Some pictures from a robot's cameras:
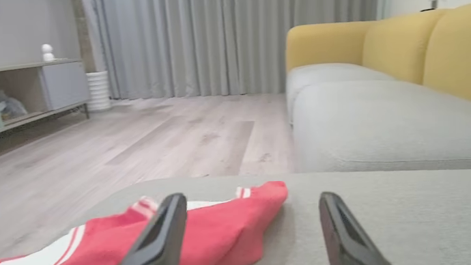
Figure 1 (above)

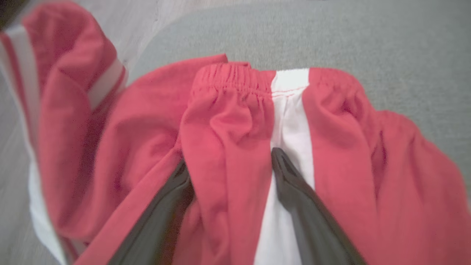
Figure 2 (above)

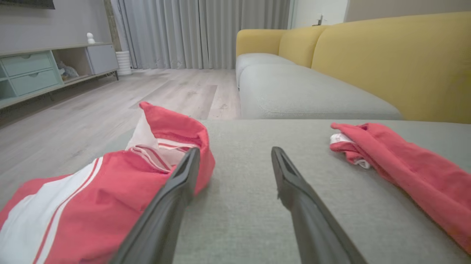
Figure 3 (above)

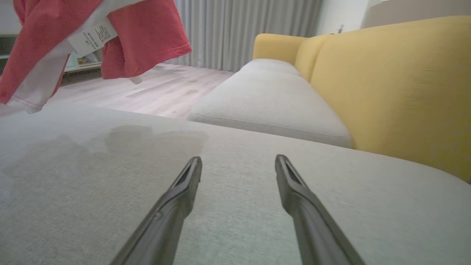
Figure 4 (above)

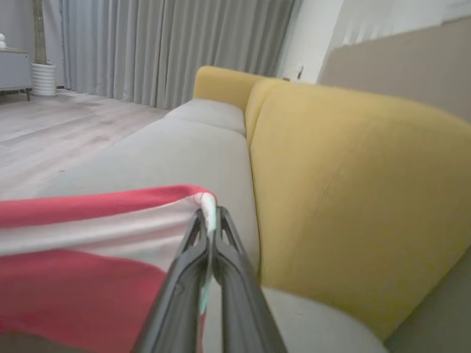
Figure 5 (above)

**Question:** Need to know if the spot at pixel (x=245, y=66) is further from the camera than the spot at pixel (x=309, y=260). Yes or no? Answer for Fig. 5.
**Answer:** yes

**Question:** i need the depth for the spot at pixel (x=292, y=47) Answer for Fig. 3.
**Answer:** approximately 1.94 metres

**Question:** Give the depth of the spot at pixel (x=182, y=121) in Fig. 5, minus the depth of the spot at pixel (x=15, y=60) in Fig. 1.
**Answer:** -1.28 metres

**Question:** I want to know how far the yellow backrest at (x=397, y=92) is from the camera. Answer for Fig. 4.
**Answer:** approximately 0.45 metres

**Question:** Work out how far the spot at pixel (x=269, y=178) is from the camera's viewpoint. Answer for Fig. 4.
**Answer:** approximately 0.26 metres

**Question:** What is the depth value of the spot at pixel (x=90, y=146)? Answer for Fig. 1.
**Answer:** approximately 2.12 metres

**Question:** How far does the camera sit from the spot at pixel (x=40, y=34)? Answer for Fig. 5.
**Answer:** approximately 2.51 metres

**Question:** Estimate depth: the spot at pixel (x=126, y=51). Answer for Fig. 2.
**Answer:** approximately 0.79 metres

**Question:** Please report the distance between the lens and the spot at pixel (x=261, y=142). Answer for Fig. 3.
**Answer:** approximately 0.34 metres

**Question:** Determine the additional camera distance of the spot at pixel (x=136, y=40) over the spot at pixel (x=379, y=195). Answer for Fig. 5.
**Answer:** approximately 2.76 metres

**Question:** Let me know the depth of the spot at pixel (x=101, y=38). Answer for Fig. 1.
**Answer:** approximately 3.85 metres

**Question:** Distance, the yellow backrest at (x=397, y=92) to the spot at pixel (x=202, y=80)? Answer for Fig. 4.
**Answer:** approximately 2.40 metres

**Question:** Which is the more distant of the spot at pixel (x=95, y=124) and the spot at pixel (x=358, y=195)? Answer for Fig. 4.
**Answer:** the spot at pixel (x=95, y=124)

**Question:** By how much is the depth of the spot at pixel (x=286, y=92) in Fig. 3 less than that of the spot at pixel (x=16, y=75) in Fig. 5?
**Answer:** 1.44 metres

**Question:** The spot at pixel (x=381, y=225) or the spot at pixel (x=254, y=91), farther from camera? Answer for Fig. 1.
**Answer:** the spot at pixel (x=254, y=91)

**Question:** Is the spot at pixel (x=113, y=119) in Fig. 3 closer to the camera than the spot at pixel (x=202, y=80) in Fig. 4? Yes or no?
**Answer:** yes

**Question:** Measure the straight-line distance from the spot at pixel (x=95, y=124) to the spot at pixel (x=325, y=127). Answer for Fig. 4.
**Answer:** approximately 0.60 metres

